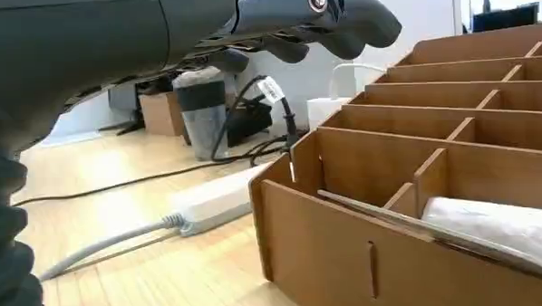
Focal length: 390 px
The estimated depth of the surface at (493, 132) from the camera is 168 mm.
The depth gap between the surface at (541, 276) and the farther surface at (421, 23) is 383 mm.
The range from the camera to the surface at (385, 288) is 153 mm.
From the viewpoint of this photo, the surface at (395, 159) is 197 mm away.
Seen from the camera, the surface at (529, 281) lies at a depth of 100 mm.
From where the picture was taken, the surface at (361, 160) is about 220 mm away.
